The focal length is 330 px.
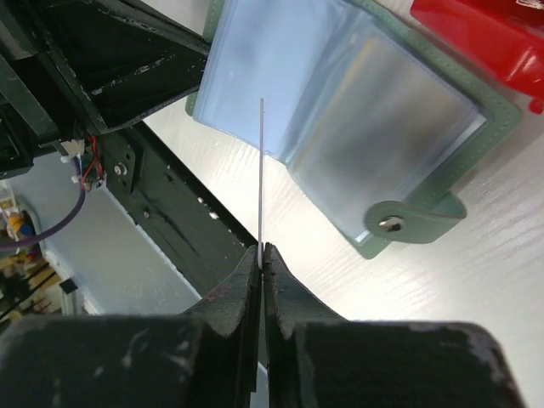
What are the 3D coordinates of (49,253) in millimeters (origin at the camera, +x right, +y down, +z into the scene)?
(-477, 101, 707)

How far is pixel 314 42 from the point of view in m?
0.17

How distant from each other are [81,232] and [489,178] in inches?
21.78

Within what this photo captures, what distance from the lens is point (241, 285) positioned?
97mm

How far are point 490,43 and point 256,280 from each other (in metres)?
0.09

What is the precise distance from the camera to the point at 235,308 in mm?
80

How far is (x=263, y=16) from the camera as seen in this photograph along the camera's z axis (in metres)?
0.17

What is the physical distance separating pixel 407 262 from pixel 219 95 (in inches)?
5.84

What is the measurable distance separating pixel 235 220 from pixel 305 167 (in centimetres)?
10.4

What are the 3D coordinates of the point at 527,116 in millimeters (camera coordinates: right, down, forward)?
(104, -37, 133)

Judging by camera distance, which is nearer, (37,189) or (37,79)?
(37,79)

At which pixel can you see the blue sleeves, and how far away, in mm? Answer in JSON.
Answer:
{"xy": [365, 128], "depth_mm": 166}

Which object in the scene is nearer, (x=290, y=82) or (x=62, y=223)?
(x=290, y=82)

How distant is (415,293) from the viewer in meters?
0.20

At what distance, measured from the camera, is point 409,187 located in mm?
163

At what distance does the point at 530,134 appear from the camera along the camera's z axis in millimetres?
135

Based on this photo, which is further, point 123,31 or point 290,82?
point 290,82

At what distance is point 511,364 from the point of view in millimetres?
183
